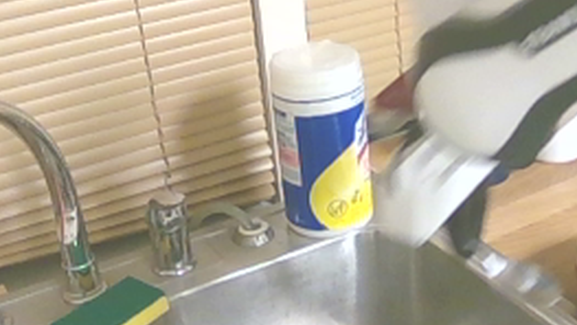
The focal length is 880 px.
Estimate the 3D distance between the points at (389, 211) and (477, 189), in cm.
10.7
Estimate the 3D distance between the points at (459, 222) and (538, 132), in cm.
27.4
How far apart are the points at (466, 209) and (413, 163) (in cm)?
11.8
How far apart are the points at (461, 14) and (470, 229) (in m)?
0.235
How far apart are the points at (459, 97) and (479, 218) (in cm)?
28.1
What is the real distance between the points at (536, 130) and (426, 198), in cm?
17.0
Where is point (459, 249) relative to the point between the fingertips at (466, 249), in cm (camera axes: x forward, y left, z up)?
-0.7, 0.7, 0.1
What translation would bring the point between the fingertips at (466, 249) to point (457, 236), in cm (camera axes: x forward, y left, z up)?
-2.1, 1.1, 1.5
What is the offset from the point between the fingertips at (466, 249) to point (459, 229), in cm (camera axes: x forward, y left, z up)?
-3.1, 1.0, 2.2
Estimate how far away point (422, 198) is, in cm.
65.7
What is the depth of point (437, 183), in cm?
67.0
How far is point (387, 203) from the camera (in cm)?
67.9
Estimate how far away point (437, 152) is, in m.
0.657
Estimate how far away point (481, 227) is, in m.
0.789
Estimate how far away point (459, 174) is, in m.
0.697
